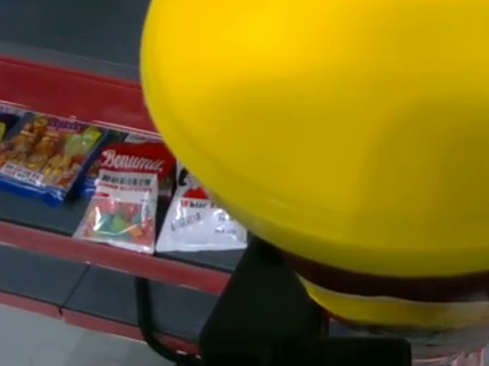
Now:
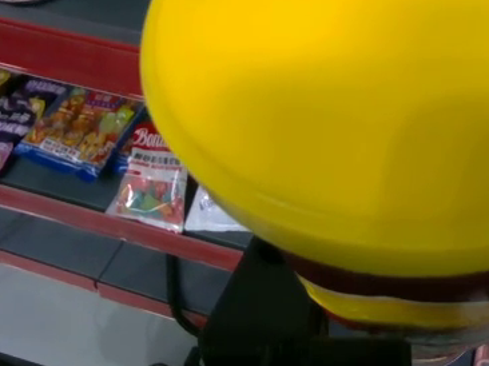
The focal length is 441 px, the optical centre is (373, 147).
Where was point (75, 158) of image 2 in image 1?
[39, 181]
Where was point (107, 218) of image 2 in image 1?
[73, 242]
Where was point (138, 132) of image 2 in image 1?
[105, 154]
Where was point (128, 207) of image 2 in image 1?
[96, 230]
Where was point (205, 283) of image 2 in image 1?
[177, 305]
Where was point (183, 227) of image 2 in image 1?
[154, 249]
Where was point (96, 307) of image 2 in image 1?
[62, 335]
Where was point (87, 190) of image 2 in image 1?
[51, 214]
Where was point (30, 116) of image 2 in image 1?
out of view
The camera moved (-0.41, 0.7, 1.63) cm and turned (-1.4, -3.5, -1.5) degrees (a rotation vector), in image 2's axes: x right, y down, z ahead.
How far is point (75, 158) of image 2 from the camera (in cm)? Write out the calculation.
In image 1: (39, 181)
Lens distortion: small
Without the rotation = (39, 181) rotated by (1.4, 3.5, 1.5) degrees = (79, 161)
Shift in x = 79 - 75 = 4 px, too small to triangulate
Depth by eye: about 70.0 cm
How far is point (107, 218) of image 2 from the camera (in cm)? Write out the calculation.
In image 1: (73, 242)
Lens distortion: small
Without the rotation = (73, 242) rotated by (1.4, 3.5, 1.5) degrees = (110, 220)
Shift in x = 110 - 107 = 3 px, too small to triangulate
Depth by eye: about 68.2 cm
